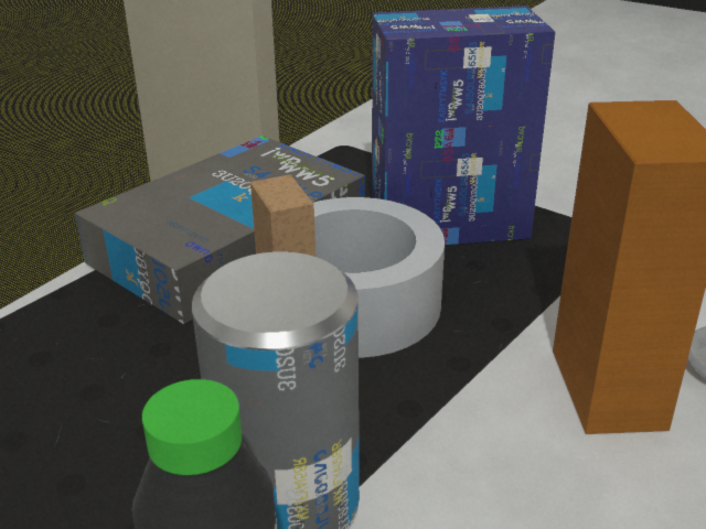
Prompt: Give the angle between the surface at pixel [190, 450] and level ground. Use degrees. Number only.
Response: 90

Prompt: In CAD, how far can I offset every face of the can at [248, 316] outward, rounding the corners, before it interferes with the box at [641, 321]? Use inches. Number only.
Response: 4.9

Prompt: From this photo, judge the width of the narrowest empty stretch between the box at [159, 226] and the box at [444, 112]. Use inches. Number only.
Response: 0.3

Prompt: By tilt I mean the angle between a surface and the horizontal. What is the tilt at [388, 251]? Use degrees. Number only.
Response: 90

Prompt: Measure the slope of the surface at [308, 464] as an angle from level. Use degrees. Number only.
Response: 90

